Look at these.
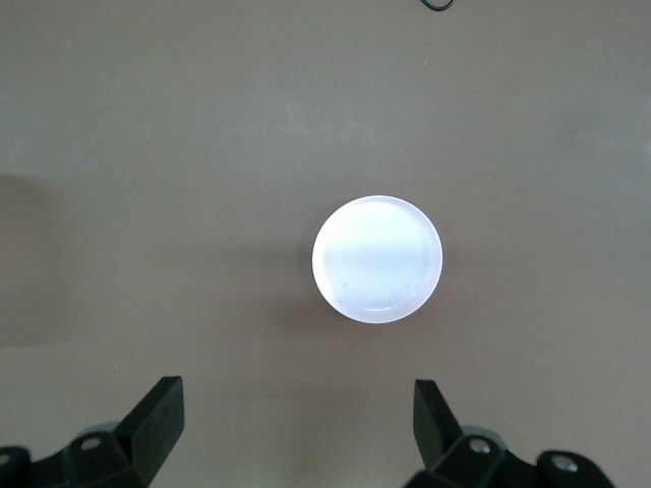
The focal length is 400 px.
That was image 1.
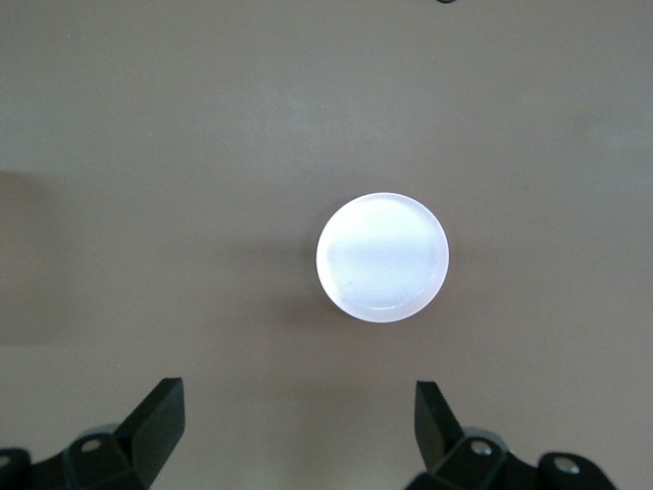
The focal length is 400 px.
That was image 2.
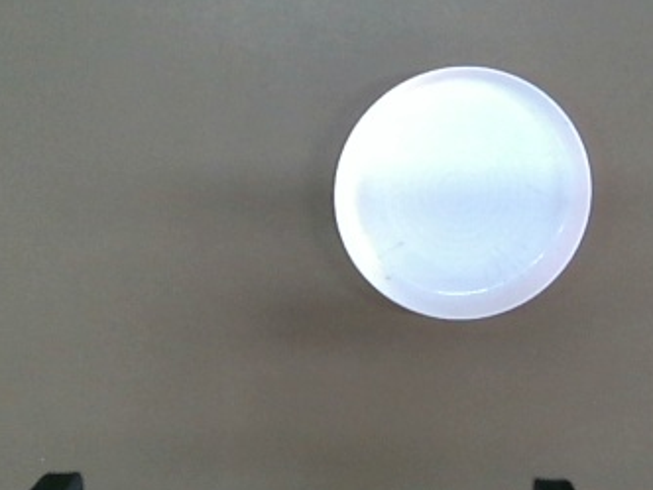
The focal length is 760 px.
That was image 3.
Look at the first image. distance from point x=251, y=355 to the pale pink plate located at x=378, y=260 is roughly 240 mm
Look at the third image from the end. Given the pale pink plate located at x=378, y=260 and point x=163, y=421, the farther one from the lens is the pale pink plate located at x=378, y=260.
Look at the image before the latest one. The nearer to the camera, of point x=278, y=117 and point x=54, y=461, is point x=54, y=461.
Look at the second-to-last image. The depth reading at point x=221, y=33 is 526 mm.
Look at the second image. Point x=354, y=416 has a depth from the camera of 608 mm.
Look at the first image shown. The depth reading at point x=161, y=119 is 549 mm.
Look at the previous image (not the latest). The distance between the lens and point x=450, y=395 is 602 mm.
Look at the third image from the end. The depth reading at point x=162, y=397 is 131 mm.
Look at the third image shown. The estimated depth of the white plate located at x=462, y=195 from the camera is 554 mm.
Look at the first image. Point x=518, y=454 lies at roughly 620 mm from the camera.
